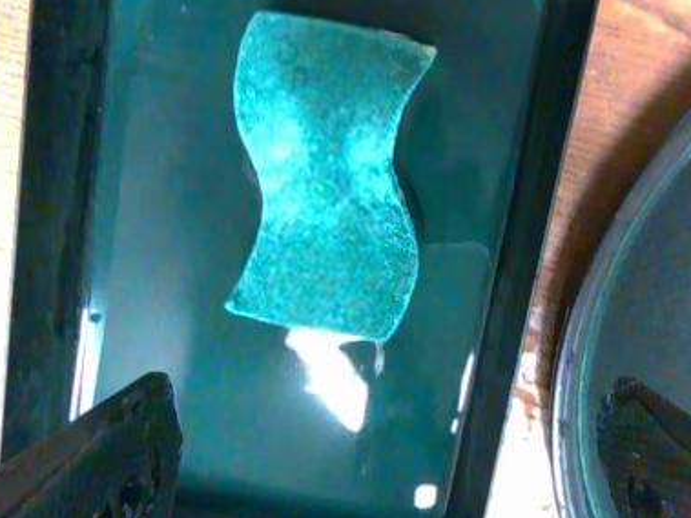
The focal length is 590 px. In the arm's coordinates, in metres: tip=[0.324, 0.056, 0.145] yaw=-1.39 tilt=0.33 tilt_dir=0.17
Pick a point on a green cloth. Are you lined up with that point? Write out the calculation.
Green cloth: pixel (330, 181)
Spot straight below the gripper: (386, 245)
Error right in the image ≈ -0.021 m
Error up in the image ≈ 0.024 m
Image right, in the arm's axes = (cos(yaw), sin(yaw)) = (cos(-1.39), sin(-1.39)) = (0.180, -0.984)
Image up, in the arm's axes = (-sin(yaw), cos(yaw)) = (0.984, 0.180)
Move = error right * image right + error up * image up = -0.021 * (0.180, -0.984) + 0.024 * (0.984, 0.180) = (0.020, 0.025) m
Target = tip + move = (0.324, 0.056) + (0.020, 0.025) = (0.344, 0.081) m
Distance to move = sqrt(0.020^2 + 0.025^2) = 0.032 m
Lined up (within 0.02 m)? 0.032 >= 0.02, so no
